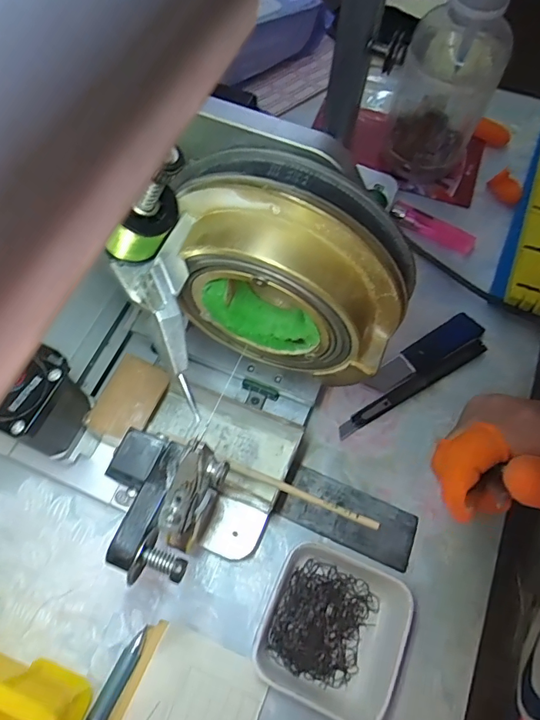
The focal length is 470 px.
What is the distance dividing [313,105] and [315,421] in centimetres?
34.1

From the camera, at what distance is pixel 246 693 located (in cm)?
27.6

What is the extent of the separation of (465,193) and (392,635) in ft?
1.22

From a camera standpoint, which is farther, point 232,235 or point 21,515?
point 21,515

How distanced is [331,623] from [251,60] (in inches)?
19.91

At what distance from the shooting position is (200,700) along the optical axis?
0.891 feet

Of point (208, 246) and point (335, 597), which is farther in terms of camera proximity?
point (335, 597)

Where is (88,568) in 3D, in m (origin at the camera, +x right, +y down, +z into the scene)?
(-0.119, 0.136, 0.306)

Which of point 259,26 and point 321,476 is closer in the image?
point 321,476

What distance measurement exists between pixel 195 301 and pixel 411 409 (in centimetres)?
20.2

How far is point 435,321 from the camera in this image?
15.18 inches

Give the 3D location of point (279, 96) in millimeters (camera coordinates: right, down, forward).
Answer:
(10, -271, 480)

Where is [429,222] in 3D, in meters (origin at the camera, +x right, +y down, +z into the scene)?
(0.142, -0.122, 0.415)

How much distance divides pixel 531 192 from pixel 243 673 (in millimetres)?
434

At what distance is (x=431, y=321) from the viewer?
386 mm

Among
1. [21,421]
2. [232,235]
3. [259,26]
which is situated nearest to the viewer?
[232,235]

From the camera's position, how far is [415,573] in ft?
1.02

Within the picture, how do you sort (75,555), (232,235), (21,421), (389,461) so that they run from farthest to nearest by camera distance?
(389,461) → (75,555) → (21,421) → (232,235)

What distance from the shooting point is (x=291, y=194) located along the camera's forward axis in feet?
0.57

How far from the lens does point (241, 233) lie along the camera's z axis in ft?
0.59

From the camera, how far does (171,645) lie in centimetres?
28.4

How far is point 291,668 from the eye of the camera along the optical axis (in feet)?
0.91
